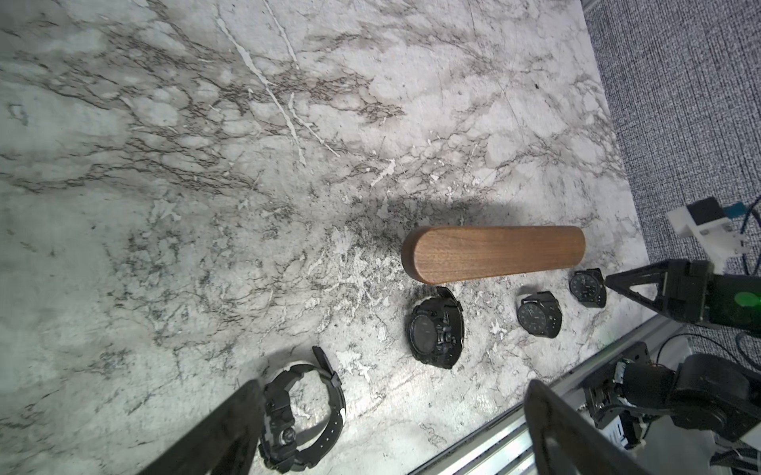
**The gripper needs to line up with the chunky black watch at <587, 281>; what side-to-side move does that take?**
right: 12.3 inches

**What's the depth of the chunky black watch at <587, 281> in this frame?**
16.4 inches

